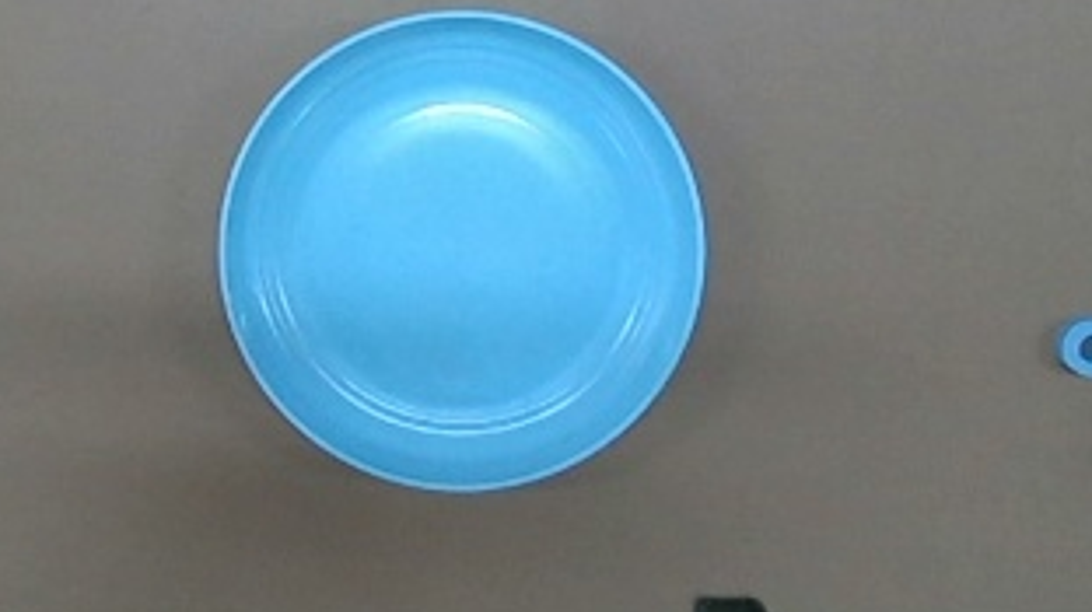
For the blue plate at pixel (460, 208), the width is 7.7 inches.
